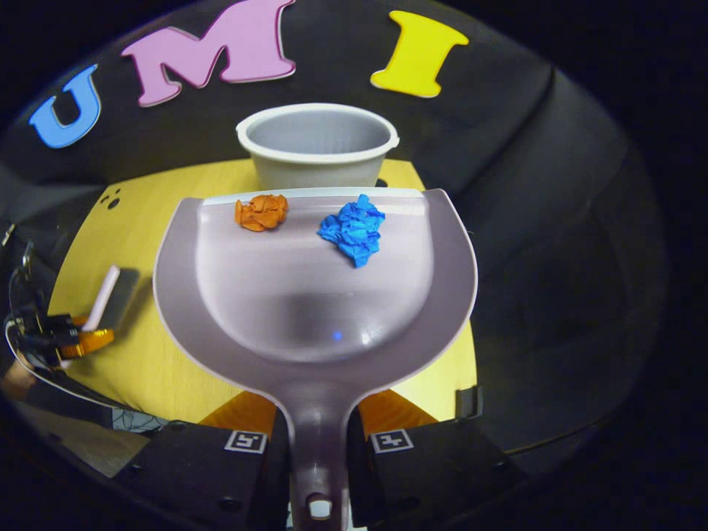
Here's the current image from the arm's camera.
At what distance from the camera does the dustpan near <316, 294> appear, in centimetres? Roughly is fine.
about 16 centimetres
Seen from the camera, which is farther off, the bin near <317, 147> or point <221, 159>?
point <221, 159>
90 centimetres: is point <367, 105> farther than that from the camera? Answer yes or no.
no
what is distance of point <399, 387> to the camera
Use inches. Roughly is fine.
about 13 inches
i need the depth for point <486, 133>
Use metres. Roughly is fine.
about 0.49 metres
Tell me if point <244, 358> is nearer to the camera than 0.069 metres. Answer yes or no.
no
